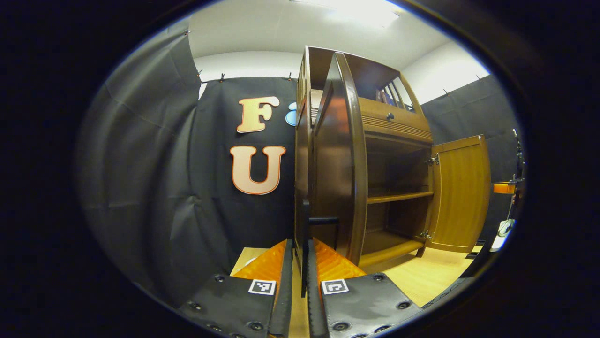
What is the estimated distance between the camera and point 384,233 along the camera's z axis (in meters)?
0.731

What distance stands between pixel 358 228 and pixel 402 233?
0.808 m

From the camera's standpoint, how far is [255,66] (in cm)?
101.0

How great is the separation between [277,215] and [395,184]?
75.8cm

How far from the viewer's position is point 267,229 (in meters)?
0.897

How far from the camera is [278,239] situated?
0.904 m

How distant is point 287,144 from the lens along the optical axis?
91.0 centimetres

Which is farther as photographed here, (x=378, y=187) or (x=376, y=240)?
(x=378, y=187)

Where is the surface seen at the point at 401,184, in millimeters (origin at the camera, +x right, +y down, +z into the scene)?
(573, 80, 705)

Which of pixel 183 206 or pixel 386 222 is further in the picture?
pixel 386 222

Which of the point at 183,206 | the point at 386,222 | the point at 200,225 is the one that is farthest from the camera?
the point at 386,222

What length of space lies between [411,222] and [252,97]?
4.354 feet

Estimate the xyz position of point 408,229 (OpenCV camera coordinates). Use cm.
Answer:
(58.3, 35.2, 58.8)

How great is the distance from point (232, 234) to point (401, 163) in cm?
117.4

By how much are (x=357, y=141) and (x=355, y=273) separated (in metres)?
0.114

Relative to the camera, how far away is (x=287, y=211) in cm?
91.2

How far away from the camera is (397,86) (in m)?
0.647

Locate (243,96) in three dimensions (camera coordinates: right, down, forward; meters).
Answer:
(-0.404, -0.622, 0.913)

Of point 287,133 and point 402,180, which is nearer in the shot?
point 402,180

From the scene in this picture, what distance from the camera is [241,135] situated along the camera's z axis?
883mm

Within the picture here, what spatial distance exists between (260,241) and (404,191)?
95.6 centimetres

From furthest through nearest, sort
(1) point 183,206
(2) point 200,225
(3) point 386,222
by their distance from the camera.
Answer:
1. (3) point 386,222
2. (2) point 200,225
3. (1) point 183,206

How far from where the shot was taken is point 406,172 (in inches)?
25.95
